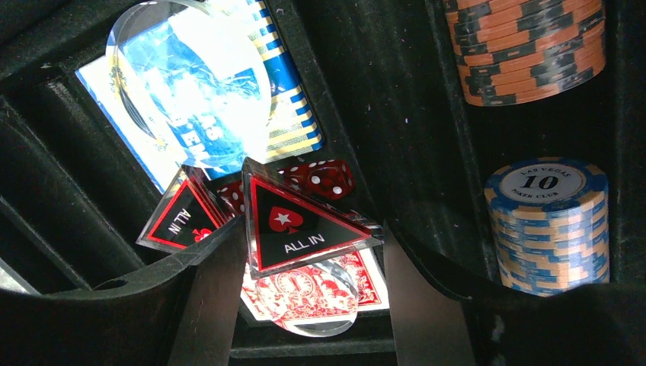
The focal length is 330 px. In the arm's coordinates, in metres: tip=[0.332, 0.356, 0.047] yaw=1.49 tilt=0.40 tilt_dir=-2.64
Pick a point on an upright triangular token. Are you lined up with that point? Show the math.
Upright triangular token: at (301, 224)
Going straight down, the gripper lands at: (316, 222)
Offset right in the image ~ -0.002 m
Offset up in the image ~ 0.010 m
Image right, in the arm's axes = (cos(yaw), sin(yaw)) = (cos(1.49), sin(1.49)) = (0.081, 0.997)
Image up, in the arm's axes = (-sin(yaw), cos(yaw)) = (-0.997, 0.081)
Move = offset right * image right + offset up * image up = -0.002 * (0.081, 0.997) + 0.010 * (-0.997, 0.081) = (-0.010, -0.001) m
New position = tip + move = (0.332, 0.356) + (-0.010, -0.001) = (0.322, 0.355) m
Distance to move = sqrt((-0.010)**2 + (-0.001)**2) = 0.010 m
Lined up (within 0.02 m)? 0.010 < 0.02, so yes
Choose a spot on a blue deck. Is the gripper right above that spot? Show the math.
Blue deck: at (293, 114)
Going straight down, the gripper lands at: (316, 222)
Offset right in the image ~ -0.009 m
Offset up in the image ~ 0.048 m
Image right, in the arm's axes = (cos(yaw), sin(yaw)) = (cos(1.49), sin(1.49)) = (0.081, 0.997)
Image up, in the arm's axes = (-sin(yaw), cos(yaw)) = (-0.997, 0.081)
Move = offset right * image right + offset up * image up = -0.009 * (0.081, 0.997) + 0.048 * (-0.997, 0.081) = (-0.049, -0.005) m
New position = tip + move = (0.332, 0.356) + (-0.049, -0.005) = (0.283, 0.351) m
Distance to move = sqrt((-0.049)**2 + (-0.005)**2) = 0.049 m
Lined up (within 0.02 m)? 0.049 >= 0.02, so no
